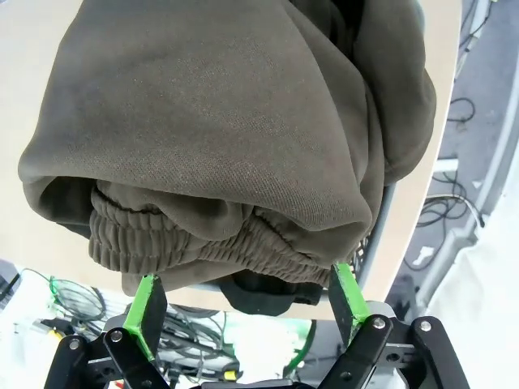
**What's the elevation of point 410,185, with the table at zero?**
0.0cm

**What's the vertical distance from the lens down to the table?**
33.5cm

